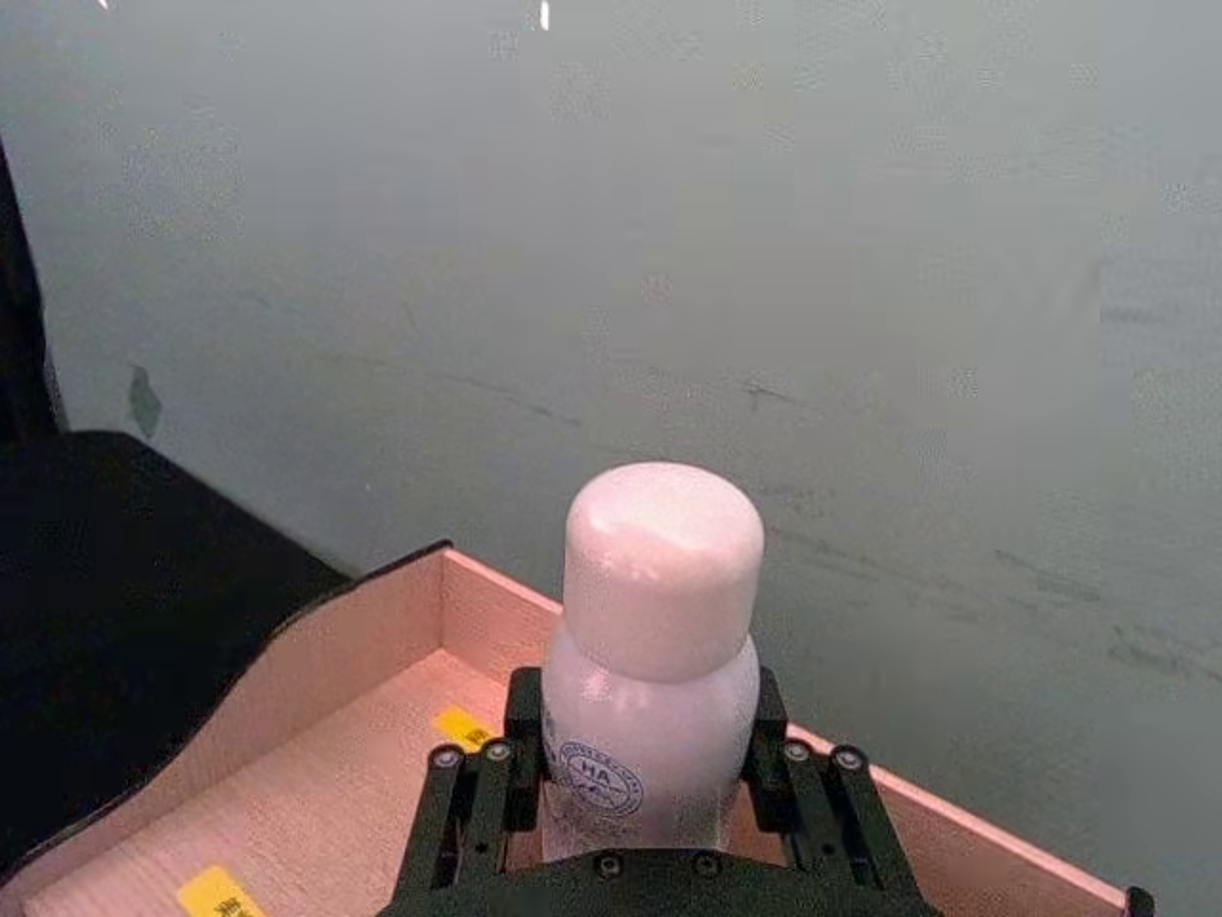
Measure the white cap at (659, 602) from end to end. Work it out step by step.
Actual size ≈ 3.6 cm
Endpoints: (654, 681), (670, 465)
Apparent size = √((670 − 654)² + (681 − 465)²) = 217 px
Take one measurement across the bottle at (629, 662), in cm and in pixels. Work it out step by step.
Actual size ≈ 3.8 cm
Endpoints: (547, 660), (757, 666)
Apparent size = √((757 − 547)² + (666 − 660)²) = 210 px
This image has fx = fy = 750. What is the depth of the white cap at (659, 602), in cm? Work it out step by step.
Distance from the camera = focal length × actual size ÷ apparent size = 750 × 3.6 ÷ 217 = 12.4 cm
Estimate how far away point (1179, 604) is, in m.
0.246
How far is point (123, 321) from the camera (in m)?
0.690
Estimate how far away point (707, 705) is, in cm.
12.8
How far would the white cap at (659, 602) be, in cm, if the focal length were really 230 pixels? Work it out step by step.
Distance from the camera = focal length × actual size ÷ apparent size = 230 × 3.6 ÷ 217 = 3.8 cm
